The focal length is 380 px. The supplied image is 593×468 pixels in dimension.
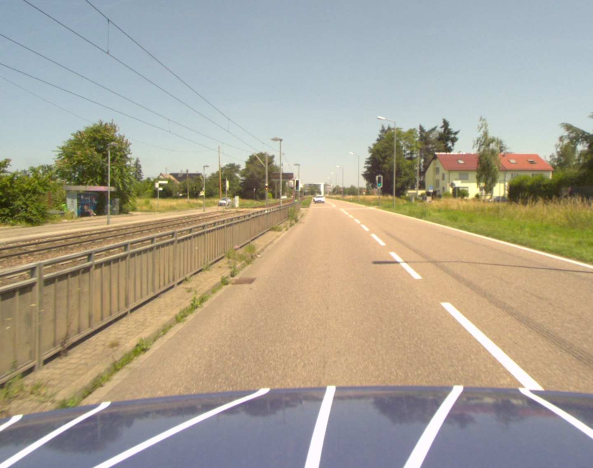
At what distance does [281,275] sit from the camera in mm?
8235

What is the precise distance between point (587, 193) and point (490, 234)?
17860 millimetres

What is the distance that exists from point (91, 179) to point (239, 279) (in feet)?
94.5

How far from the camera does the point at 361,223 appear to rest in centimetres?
2054

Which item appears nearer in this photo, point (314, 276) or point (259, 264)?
point (314, 276)

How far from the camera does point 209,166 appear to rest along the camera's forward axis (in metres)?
37.7

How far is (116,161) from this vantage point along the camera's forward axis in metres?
34.0

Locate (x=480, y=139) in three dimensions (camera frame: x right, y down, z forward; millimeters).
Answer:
(24163, -12227, 45606)

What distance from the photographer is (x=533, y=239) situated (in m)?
11.4

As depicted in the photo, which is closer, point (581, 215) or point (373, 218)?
point (581, 215)

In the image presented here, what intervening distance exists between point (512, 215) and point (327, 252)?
13.0 meters

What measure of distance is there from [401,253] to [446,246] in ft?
6.80

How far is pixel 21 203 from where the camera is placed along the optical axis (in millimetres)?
23549

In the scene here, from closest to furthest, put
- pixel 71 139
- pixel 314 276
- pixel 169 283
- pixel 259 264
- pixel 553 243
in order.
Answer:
pixel 169 283 → pixel 314 276 → pixel 259 264 → pixel 553 243 → pixel 71 139

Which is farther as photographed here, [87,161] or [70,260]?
[87,161]

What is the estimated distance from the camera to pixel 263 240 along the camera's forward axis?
537 inches

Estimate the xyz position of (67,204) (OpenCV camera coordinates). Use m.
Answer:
(-16.79, -2.32, 29.89)

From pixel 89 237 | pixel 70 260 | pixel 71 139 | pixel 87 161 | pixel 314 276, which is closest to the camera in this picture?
pixel 314 276

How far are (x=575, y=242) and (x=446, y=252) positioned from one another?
4.31 metres

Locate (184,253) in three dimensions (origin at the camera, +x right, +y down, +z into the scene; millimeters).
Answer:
(-1858, 316, 6733)

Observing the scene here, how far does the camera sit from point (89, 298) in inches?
168

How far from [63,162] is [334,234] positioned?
24879mm

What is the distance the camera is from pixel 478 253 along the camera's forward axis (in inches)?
381
